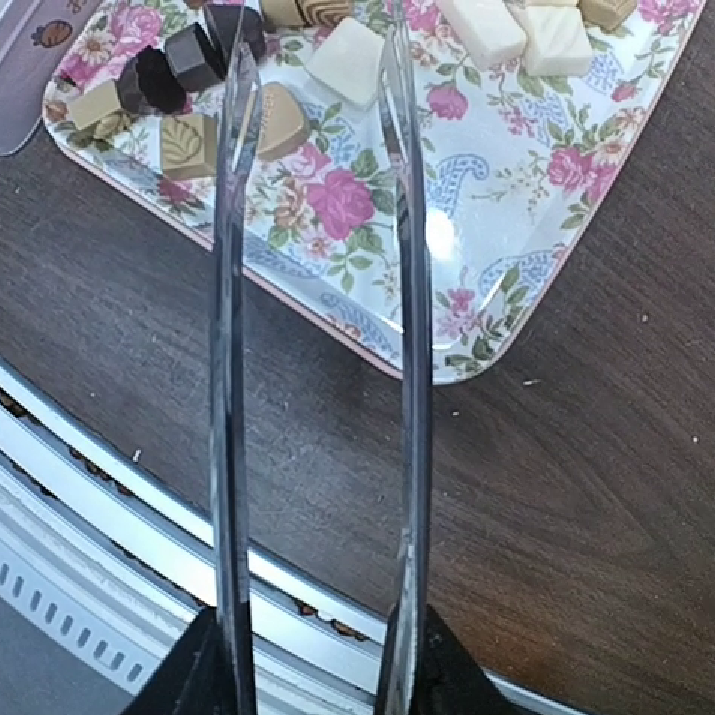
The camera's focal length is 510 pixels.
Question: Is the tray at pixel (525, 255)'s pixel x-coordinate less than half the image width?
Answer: no

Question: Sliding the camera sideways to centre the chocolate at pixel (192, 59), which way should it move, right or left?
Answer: left

